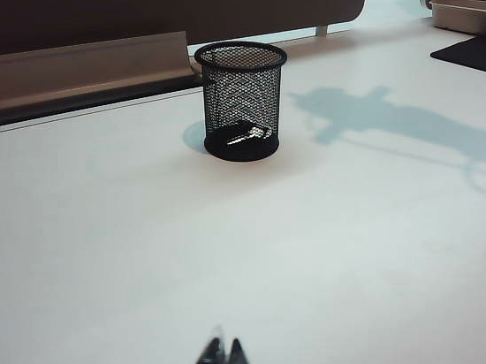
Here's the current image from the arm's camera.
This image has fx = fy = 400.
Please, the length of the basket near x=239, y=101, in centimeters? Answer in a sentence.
The maximum extent of the basket near x=239, y=101 is roughly 13 centimeters.
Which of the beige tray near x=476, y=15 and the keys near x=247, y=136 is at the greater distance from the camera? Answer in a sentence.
Between the beige tray near x=476, y=15 and the keys near x=247, y=136, the object deeper in the scene is the beige tray.
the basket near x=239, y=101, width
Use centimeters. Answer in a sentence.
The basket near x=239, y=101 is roughly 8 centimeters across.
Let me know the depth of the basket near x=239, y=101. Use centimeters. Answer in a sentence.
The distance between the lens and the basket near x=239, y=101 is 39 centimeters.
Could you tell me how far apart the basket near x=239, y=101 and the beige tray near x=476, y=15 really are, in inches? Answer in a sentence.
Taking depth into account, the basket near x=239, y=101 and the beige tray near x=476, y=15 are 28 inches apart.
